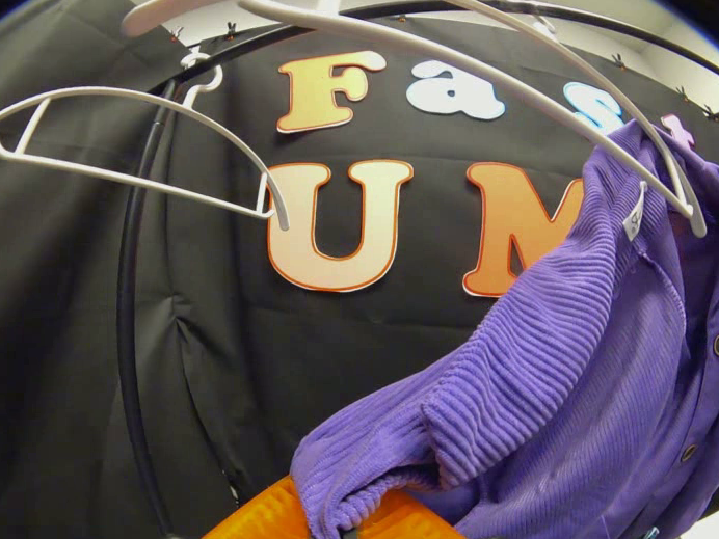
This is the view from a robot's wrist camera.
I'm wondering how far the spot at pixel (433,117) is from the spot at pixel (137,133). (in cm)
69.0 cm
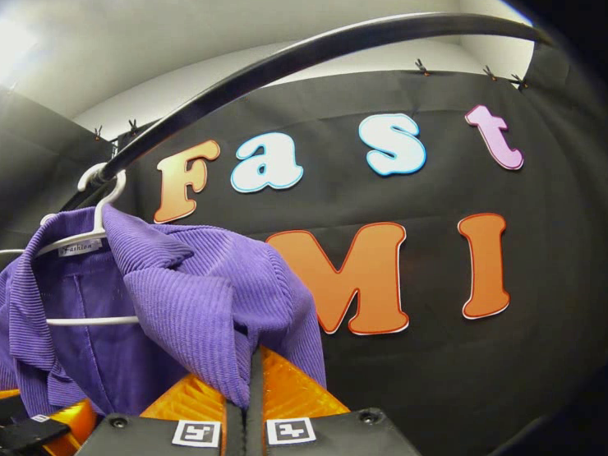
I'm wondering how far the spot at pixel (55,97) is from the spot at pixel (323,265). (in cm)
284.7 cm
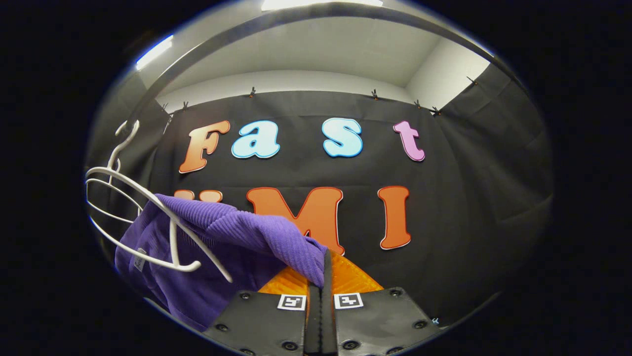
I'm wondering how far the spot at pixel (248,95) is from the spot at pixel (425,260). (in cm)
153.7 cm
